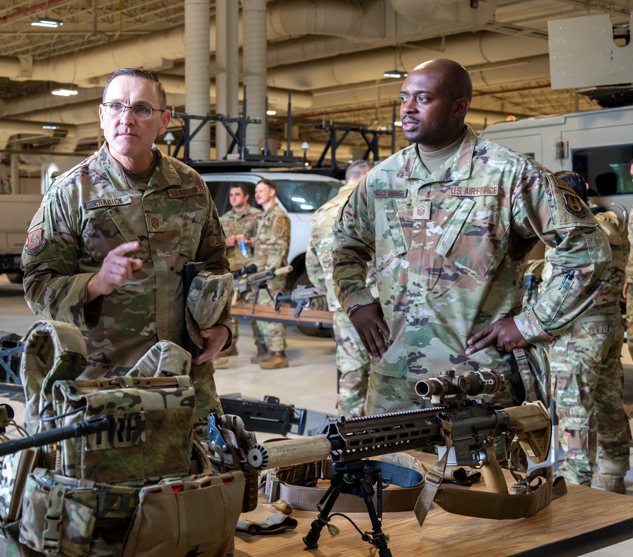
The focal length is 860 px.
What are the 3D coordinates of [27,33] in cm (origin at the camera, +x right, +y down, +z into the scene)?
(-500, -423, 1484)

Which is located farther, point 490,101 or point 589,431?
point 490,101

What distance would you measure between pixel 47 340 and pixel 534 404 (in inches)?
44.4

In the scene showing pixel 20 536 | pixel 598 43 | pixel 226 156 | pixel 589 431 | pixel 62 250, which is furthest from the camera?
pixel 226 156

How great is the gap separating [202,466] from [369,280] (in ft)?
12.1

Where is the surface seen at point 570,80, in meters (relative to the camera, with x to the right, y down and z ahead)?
(1.87, -1.46, 6.32)

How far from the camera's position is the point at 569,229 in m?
2.28

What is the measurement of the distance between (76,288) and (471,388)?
0.99 metres

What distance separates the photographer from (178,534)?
136 cm

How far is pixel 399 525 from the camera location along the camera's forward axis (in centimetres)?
182

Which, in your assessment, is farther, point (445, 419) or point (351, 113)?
point (351, 113)

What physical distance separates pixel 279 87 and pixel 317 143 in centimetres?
918

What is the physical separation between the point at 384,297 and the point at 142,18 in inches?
577

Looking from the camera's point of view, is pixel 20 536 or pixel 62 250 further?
pixel 62 250

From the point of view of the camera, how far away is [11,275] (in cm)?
1623

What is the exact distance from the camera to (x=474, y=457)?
1877 mm

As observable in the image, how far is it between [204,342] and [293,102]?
1640 cm

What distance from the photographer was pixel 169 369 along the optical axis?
1580mm

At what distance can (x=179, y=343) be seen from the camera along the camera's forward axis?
2.44m

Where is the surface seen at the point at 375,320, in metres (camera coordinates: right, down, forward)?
(0.18, 0.13, 2.55)

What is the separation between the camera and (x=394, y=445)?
5.63ft

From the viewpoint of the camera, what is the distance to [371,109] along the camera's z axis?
23625mm

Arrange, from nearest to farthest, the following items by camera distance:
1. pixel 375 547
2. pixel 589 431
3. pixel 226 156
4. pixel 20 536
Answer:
1. pixel 20 536
2. pixel 375 547
3. pixel 589 431
4. pixel 226 156
